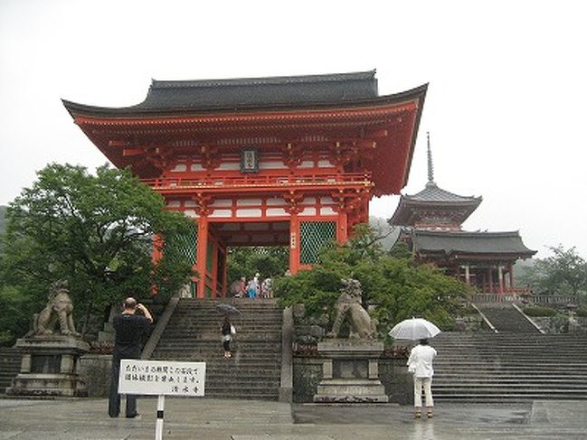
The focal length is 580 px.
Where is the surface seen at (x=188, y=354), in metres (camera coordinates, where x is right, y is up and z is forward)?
(-3.11, -4.00, 17.28)

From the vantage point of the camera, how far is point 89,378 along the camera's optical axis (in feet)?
50.9

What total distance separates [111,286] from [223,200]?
8202mm

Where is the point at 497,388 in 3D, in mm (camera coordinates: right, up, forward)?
(6059, -5008, 17339)

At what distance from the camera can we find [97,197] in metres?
17.8

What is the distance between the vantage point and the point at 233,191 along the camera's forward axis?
24.7 metres

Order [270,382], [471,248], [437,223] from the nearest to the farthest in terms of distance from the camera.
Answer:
[270,382]
[471,248]
[437,223]

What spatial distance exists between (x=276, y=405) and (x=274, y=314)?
7.88m

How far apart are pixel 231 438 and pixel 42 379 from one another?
8.55m

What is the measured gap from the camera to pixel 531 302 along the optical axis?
39893mm

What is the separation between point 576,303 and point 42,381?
1419 inches

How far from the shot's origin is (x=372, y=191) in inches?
1169

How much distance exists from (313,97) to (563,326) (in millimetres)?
18773

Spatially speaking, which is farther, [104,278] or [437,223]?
[437,223]

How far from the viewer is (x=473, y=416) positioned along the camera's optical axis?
10310 mm

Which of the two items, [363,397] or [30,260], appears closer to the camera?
[363,397]

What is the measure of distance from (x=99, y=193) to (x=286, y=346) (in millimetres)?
7398

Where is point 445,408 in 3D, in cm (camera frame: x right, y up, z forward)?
(336, -418, 1289)

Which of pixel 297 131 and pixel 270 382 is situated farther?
pixel 297 131

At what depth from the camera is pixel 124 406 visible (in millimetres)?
10510

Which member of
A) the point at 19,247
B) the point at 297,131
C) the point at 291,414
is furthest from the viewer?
the point at 297,131

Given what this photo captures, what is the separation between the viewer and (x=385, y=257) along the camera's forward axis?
17.8m

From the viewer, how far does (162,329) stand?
1902 centimetres
